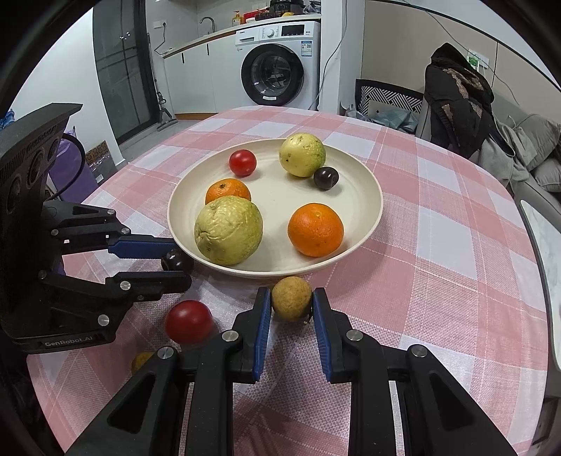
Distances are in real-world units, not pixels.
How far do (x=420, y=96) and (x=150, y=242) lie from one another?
1.839 meters

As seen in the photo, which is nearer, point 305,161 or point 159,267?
point 159,267

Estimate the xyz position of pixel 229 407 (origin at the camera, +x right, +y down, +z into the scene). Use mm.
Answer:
(-18, 50, 49)

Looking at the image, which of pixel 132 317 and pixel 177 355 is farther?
pixel 132 317

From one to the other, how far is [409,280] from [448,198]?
15.7 centimetres

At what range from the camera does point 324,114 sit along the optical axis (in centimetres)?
41.0

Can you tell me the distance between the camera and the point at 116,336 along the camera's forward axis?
115 millimetres

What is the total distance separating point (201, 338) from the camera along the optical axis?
109 millimetres

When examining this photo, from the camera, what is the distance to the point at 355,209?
19.3 centimetres

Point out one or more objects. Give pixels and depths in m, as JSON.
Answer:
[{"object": "washing machine", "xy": [277, 75], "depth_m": 1.208}, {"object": "small tan round fruit", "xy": [292, 298], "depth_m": 0.113}]

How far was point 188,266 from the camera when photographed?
143mm

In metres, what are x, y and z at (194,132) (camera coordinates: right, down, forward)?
(-0.196, -0.225, 0.367)

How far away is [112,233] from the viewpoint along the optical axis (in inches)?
4.71

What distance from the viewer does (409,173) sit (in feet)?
0.826

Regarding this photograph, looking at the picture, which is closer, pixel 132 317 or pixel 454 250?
pixel 132 317

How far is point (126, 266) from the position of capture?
160mm

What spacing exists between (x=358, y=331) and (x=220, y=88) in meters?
1.996

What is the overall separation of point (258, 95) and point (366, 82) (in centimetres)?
84.4
